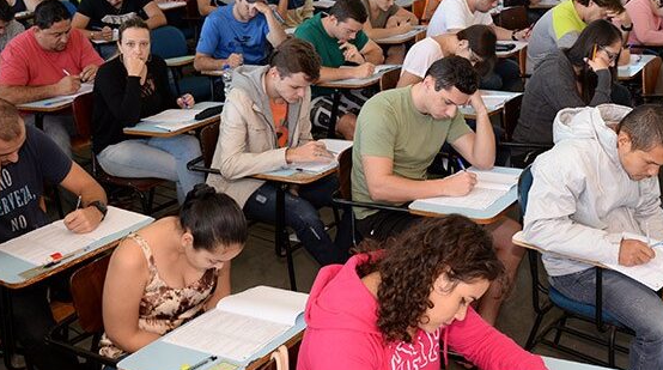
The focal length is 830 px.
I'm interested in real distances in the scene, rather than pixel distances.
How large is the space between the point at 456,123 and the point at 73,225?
1.68m

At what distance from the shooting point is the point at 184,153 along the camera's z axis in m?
4.40

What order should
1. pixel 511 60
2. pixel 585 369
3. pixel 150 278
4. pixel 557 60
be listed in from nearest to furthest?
pixel 585 369
pixel 150 278
pixel 557 60
pixel 511 60

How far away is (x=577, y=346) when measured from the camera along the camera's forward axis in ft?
11.6

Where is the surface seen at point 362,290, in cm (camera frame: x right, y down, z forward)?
(7, 24, 190)

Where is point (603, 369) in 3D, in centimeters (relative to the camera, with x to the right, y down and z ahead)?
(72, 49, 219)

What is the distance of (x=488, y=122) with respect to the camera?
3725 mm

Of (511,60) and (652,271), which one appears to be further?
(511,60)

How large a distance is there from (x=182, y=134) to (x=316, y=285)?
2.65 m

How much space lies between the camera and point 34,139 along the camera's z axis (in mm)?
3412

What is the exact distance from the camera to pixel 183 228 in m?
2.55

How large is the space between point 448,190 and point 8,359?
1808 millimetres

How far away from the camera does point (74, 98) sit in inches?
176

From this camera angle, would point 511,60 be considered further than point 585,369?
Yes

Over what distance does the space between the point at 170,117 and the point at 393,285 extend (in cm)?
291

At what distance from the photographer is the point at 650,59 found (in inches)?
208

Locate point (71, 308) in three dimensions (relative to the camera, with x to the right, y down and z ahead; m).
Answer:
(-0.97, 0.46, 3.24)

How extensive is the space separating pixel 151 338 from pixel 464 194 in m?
1.36

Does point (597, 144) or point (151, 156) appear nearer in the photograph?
point (597, 144)

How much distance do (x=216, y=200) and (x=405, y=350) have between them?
81cm

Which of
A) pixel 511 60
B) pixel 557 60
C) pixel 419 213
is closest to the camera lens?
pixel 419 213

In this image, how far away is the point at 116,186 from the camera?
4.59 meters

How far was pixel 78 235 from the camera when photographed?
10.4 feet
